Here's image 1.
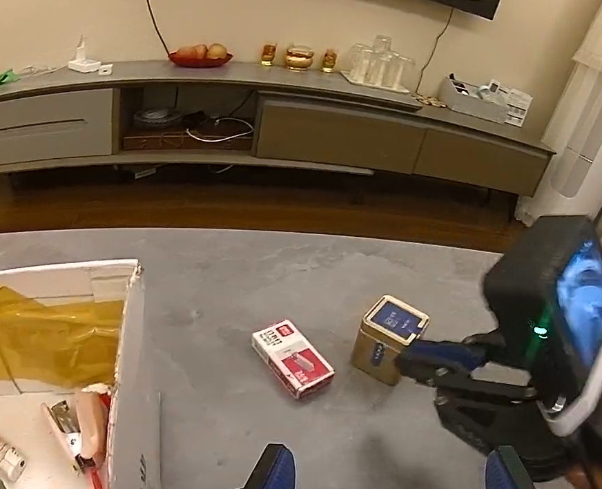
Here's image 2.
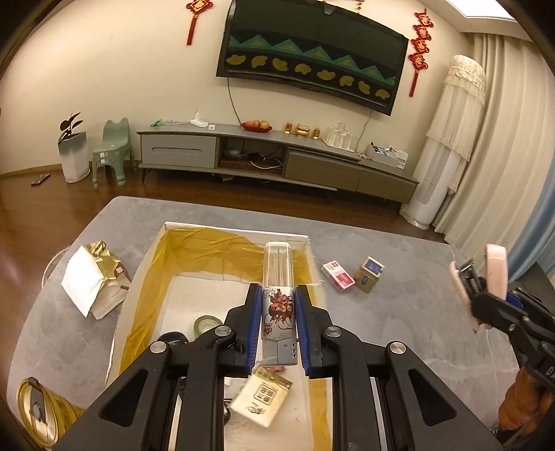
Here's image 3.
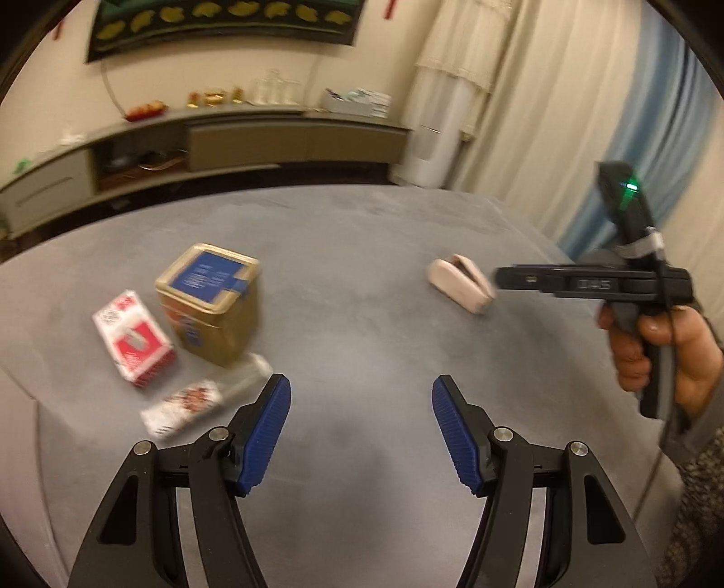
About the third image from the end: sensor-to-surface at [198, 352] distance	13.5 in
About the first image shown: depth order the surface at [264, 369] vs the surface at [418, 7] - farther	the surface at [418, 7]
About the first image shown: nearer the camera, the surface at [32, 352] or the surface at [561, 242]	the surface at [561, 242]
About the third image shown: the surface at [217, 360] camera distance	6.0 in
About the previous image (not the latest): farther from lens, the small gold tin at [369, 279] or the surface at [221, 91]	the surface at [221, 91]
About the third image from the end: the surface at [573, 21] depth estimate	58.8 in
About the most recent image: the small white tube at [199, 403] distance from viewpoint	5.1 in
